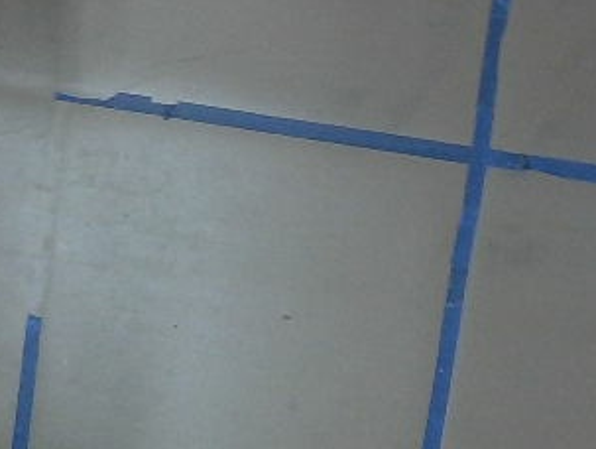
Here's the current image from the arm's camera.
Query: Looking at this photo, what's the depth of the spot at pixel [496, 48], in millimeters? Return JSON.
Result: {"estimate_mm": 496}
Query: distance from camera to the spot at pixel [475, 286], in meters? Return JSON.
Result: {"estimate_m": 0.517}
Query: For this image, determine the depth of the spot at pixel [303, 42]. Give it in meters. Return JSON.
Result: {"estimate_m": 0.513}
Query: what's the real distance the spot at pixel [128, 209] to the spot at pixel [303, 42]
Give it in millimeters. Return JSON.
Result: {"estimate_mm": 144}
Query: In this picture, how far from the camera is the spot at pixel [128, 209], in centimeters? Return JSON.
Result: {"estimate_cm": 54.5}
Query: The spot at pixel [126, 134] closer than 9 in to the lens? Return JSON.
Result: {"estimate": false}
